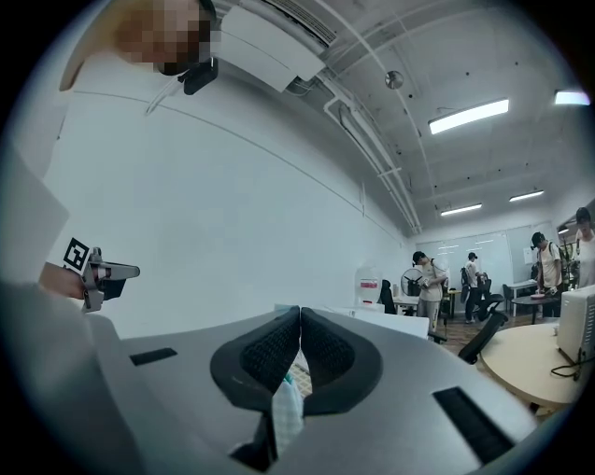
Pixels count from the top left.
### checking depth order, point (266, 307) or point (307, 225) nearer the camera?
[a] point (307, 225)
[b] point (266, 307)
b

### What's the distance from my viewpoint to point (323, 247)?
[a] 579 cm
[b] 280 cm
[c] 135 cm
c

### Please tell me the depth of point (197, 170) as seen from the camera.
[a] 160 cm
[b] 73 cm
b

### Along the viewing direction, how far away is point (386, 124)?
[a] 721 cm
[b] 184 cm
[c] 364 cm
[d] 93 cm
b

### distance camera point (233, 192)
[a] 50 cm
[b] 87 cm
b

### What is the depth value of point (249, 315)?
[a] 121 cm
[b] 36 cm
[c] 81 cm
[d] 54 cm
c

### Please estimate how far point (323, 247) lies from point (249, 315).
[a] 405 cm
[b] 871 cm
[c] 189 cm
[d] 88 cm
d

